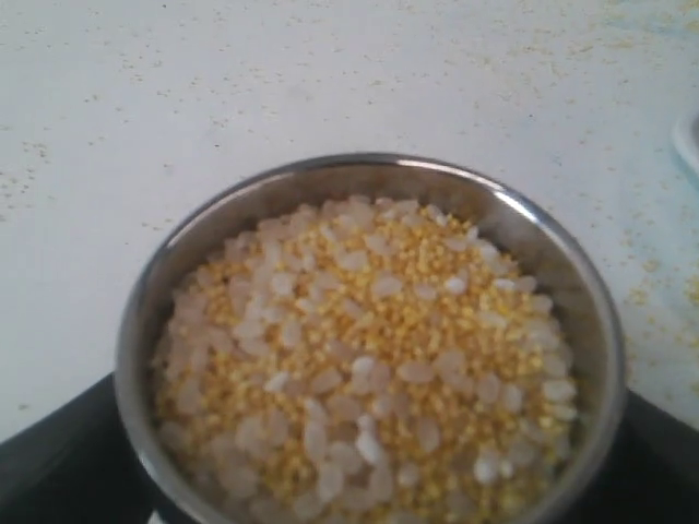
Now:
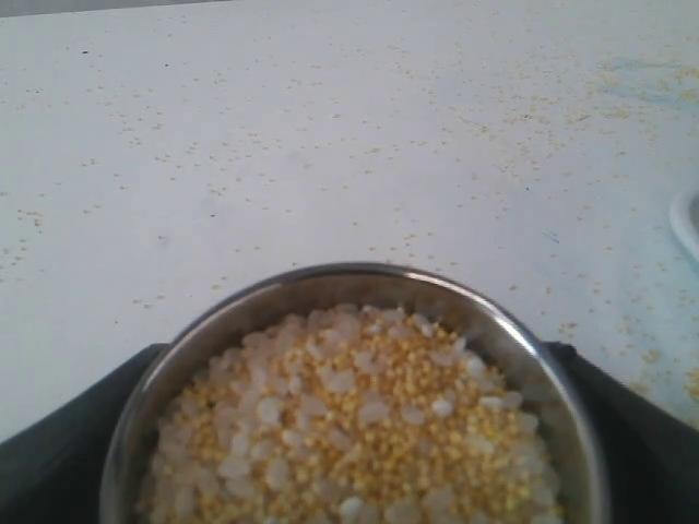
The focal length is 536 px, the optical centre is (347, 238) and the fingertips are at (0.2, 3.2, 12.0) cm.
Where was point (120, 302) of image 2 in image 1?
[129, 225]
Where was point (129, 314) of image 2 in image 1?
[139, 236]
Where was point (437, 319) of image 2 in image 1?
[451, 211]
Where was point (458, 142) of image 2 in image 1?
[460, 73]
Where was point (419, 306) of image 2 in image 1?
[434, 199]
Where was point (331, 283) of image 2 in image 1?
[345, 175]
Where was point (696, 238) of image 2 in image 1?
[696, 156]
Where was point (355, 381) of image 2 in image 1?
[368, 260]
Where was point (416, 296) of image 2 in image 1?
[431, 190]
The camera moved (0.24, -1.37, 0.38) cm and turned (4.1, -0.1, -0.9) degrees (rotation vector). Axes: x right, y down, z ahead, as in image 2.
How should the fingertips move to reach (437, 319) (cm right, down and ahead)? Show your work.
Match in image 1: (451, 211)
Lens distortion: small
Corrected for the turn = (451, 211) rotated by (-4.1, 0.1, 0.9) degrees = (452, 251)
Disparity in y = 251 - 319 = -68 px
Pixels from centre = 251 - 238 = 13 px
Depth = (focal length * move down - pixels from centre * move ahead) / disparity = (536 * (-1.37) - 13 * 0.38) / (-68) = (-734.32 - 4.94) / (-68) = -739.26 / (-68) = 10.9 cm
Right of the camera = (x - centre x) * depth / focal length = (437 - 347) * 10.9 / 536 = 1.8 cm
Down from the camera = (y - centre y) * depth / focal length = (319 - 238) * 10.9 / 536 = 1.6 cm
Offset = (right, down, depth) - fingertips = (1.8, 1.6, 10.9) - (0.2, 3.2, 12.0) = (1.6, -1.6, -1.1) cm
Would the fingertips close on that exact spot? no
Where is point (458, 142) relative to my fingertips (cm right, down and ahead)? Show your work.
Match in image 1: (460, 73)
Lens distortion: small
Corrected for the turn = (460, 73) rotated by (-4.1, 0.1, 0.9) degrees = (461, 116)
Disparity in y = 116 - 142 = -26 px
Pixels from centre = 116 - 238 = -122 px
Depth = (focal length * move down - pixels from centre * move ahead) / disparity = (536 * (-1.37) - (-122) * 0.38) / (-26) = (-734.32 - (-46.36)) / (-26) = -687.96 / (-26) = 26.5 cm
Right of the camera = (x - centre x) * depth / focal length = (458 - 347) * 26.5 / 536 = 5.5 cm
Down from the camera = (y - centre y) * depth / focal length = (142 - 238) * 26.5 / 536 = -4.7 cm
Offset = (right, down, depth) - fingertips = (5.5, -4.7, 26.5) - (0.2, 3.2, 12.0) = (5.3, -7.9, 14.5) cm
Would the fingertips close on that exact spot? no
